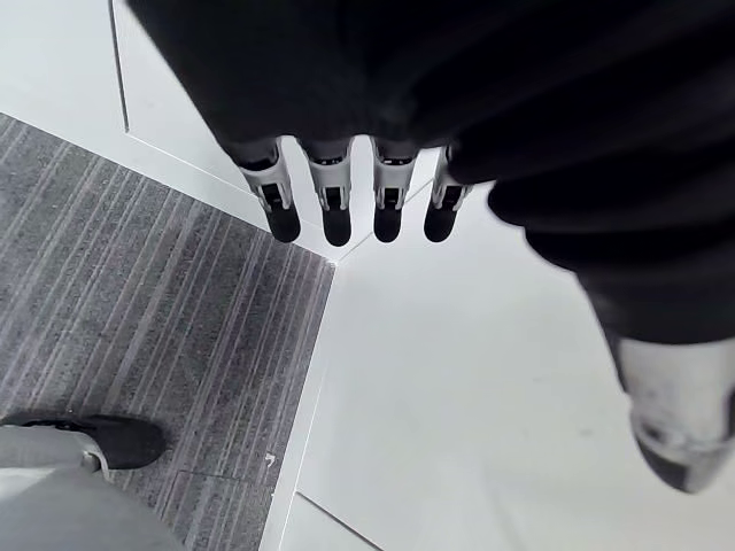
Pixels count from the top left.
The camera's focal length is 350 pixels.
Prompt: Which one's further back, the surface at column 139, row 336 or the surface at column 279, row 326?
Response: the surface at column 279, row 326

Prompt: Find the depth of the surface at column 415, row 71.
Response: ~5.8 cm

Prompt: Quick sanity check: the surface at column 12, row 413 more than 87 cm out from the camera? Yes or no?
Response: no

